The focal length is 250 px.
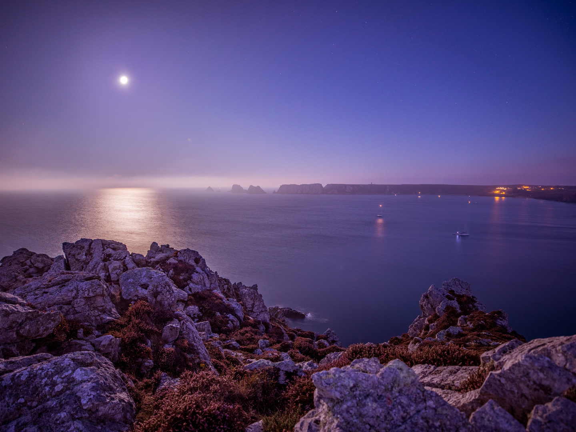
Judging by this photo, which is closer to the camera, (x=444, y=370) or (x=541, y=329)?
(x=444, y=370)

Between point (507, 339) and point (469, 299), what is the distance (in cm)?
842

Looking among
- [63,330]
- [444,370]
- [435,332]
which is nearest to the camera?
[444,370]

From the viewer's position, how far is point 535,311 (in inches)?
1581

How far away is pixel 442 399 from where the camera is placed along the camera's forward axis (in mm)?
4847

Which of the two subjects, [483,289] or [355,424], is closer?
[355,424]

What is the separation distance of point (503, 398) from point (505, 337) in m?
14.7

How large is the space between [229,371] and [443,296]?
22.5 meters

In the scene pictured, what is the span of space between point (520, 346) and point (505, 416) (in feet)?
7.67

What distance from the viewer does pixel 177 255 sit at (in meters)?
29.4

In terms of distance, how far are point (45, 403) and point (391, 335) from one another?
35.8 m

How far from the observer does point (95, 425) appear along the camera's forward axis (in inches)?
233

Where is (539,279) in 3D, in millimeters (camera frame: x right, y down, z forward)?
(50214, 13033, 51801)

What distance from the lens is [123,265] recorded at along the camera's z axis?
2291 centimetres

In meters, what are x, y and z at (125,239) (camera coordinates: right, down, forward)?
(-49.95, 7.36, 74.07)

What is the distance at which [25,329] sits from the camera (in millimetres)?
8256

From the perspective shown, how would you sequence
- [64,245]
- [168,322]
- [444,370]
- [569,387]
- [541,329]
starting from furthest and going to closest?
[541,329] → [64,245] → [168,322] → [444,370] → [569,387]

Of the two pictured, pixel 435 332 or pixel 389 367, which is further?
pixel 435 332

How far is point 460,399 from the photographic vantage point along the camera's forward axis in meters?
5.29

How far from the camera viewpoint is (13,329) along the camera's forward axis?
26.5ft

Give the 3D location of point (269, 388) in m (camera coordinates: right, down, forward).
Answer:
(-0.69, 6.05, 8.59)

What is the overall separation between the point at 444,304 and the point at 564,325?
1148 inches

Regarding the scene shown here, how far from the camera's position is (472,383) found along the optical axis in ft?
18.4
